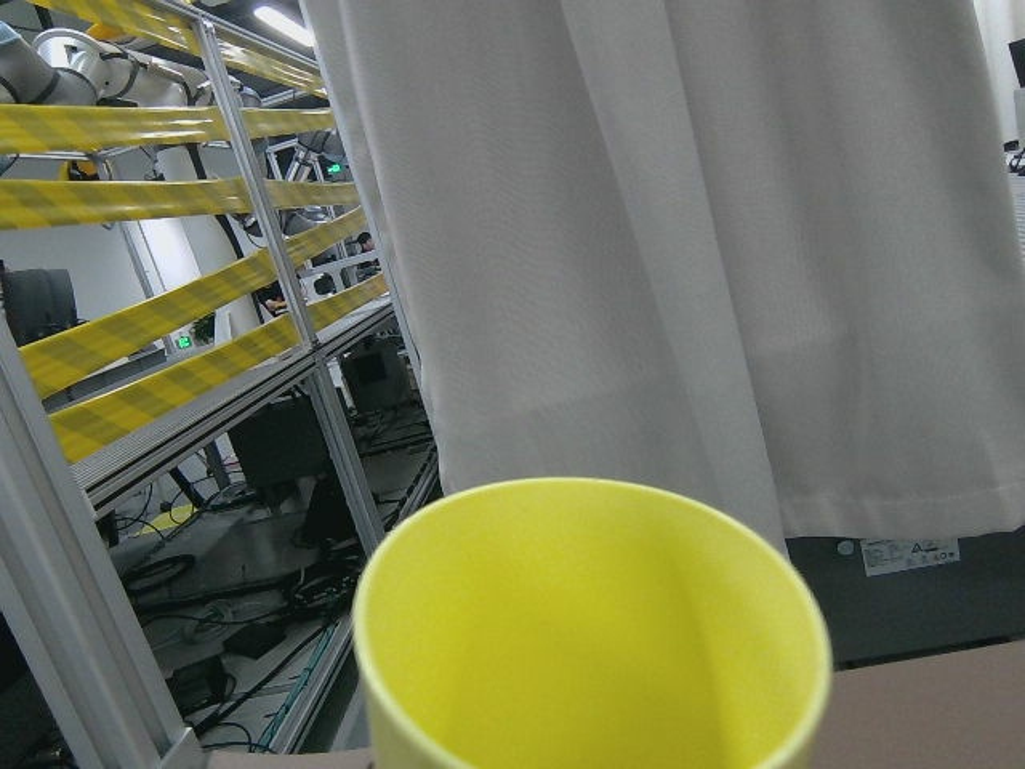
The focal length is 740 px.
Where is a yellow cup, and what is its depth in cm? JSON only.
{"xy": [564, 624], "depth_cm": 15.8}
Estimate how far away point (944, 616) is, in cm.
116.7
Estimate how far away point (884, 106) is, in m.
0.755
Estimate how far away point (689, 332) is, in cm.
76.2
